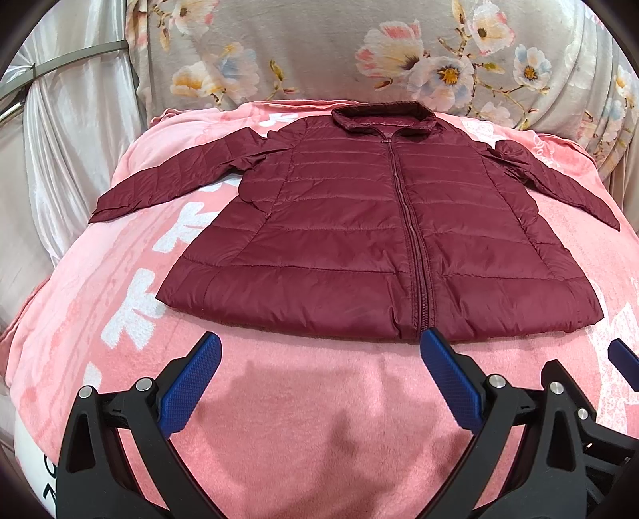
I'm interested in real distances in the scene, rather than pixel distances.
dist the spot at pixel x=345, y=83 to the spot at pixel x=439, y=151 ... 33.7 cm.
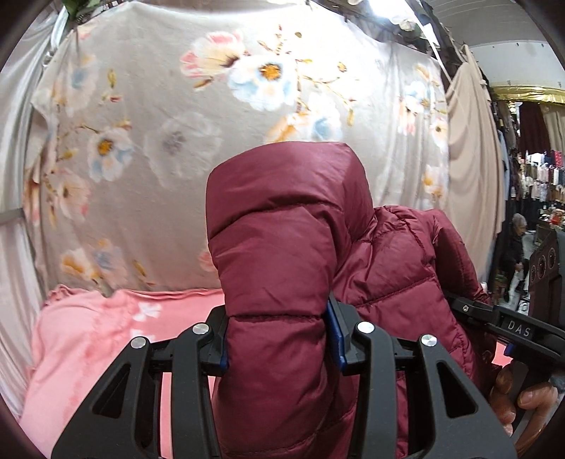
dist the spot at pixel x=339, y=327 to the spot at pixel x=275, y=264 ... 3.9 cm.
